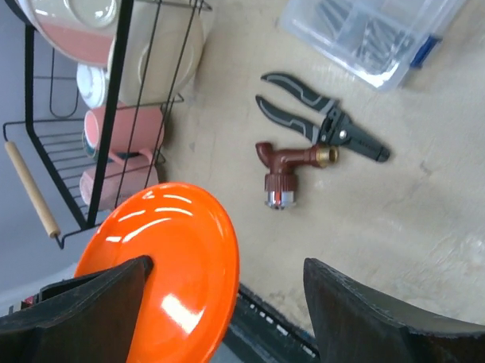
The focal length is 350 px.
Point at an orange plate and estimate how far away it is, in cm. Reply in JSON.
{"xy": [169, 224], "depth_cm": 24.9}
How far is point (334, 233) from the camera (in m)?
0.395
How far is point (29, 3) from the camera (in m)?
0.515
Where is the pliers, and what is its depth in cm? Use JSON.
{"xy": [338, 133], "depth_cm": 35.9}
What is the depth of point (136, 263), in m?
0.133
